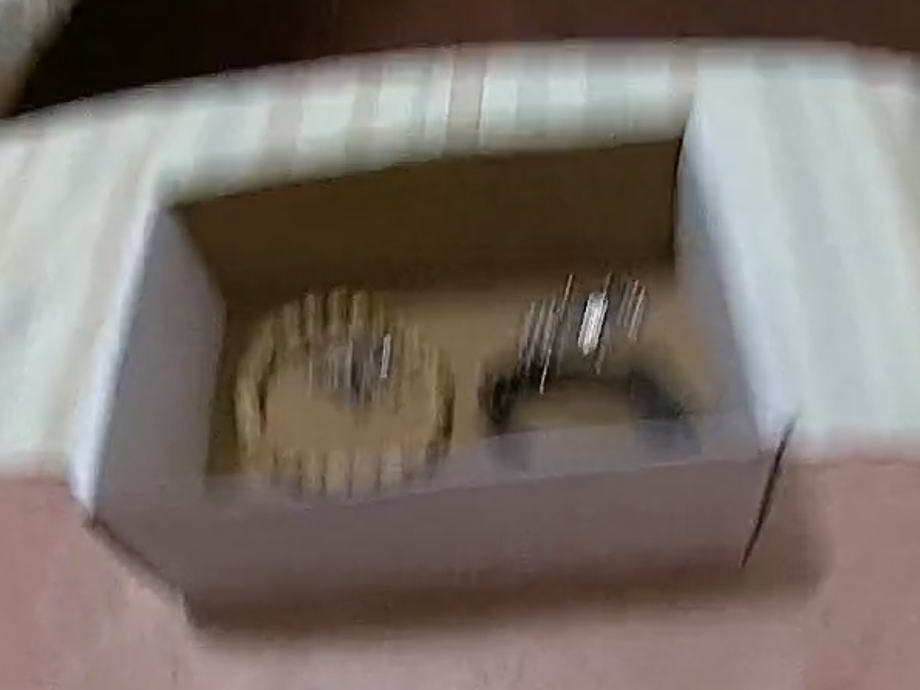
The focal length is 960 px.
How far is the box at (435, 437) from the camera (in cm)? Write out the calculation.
Physical size: about 13.8 cm
Opposite edges: (413, 162), (448, 592)
Size in the image = sqrt((448 - 413)^2 + (592 - 162)^2) = 431 px
Depth = focal length * physical size / size in the image = 960 * 13.8 / 431 = 30.7 cm
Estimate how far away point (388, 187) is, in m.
0.299
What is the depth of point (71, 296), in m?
0.368
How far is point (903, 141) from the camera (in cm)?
36.6
